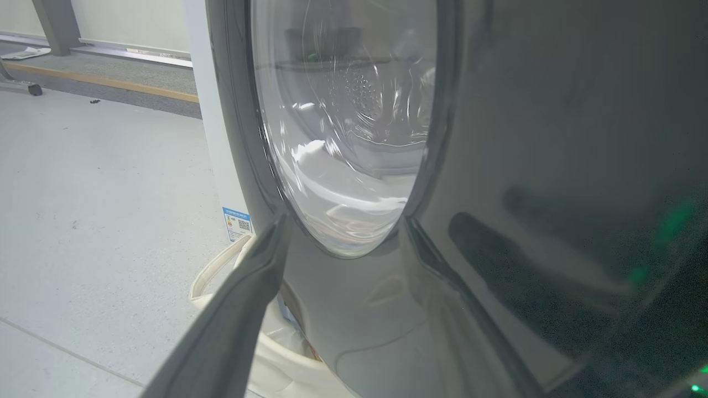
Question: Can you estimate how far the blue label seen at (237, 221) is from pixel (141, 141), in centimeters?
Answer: 84.4 centimeters

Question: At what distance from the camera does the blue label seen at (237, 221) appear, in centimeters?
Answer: 60.2 centimeters

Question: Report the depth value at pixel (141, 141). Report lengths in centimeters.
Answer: 110.9 centimeters

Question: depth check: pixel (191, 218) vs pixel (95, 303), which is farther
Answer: Pixel (191, 218)

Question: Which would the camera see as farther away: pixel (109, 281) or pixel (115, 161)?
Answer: Pixel (115, 161)

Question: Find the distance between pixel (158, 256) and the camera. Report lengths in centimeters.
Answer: 65.7 centimeters

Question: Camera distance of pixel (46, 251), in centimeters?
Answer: 62.9 centimeters

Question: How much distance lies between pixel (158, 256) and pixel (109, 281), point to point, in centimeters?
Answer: 10.4 centimeters

